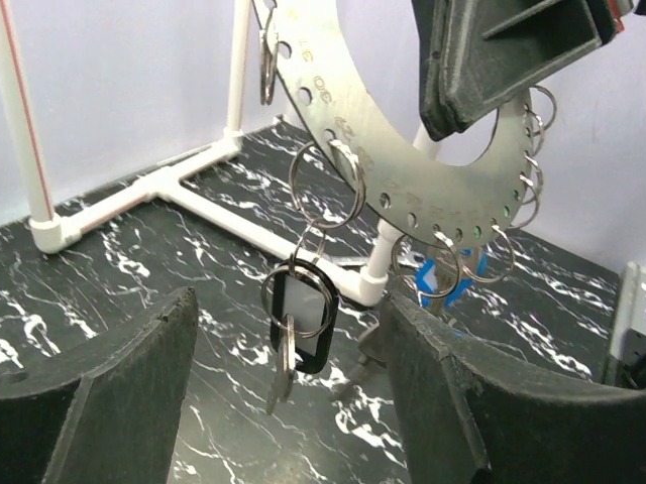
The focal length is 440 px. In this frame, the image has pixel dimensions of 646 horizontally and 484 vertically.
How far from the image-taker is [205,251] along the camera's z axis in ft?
1.920

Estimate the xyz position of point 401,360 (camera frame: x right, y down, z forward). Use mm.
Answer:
(21, 33, 122)

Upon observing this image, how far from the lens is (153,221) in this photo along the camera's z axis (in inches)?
24.20

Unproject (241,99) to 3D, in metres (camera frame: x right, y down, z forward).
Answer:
(-0.145, -0.254, 0.770)

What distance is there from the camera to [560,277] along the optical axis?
2.293 feet

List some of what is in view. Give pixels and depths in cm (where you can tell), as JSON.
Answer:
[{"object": "black tag", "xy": [303, 319]}, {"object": "plate", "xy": [400, 151], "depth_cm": 12.2}, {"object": "blue-headed key", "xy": [431, 279]}]

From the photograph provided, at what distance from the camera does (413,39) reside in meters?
0.788

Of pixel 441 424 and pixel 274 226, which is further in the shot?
pixel 274 226

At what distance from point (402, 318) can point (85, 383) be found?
8.1cm

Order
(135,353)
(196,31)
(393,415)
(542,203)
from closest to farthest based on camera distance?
1. (135,353)
2. (393,415)
3. (196,31)
4. (542,203)

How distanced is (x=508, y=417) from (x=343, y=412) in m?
0.400

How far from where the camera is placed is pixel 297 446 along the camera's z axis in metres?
0.398

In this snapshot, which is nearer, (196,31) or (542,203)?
(196,31)

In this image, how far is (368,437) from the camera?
1.380 ft

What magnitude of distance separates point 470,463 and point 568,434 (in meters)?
0.029

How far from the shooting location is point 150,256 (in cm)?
55.7

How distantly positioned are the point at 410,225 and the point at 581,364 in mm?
548

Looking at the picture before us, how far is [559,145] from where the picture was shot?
73.5cm
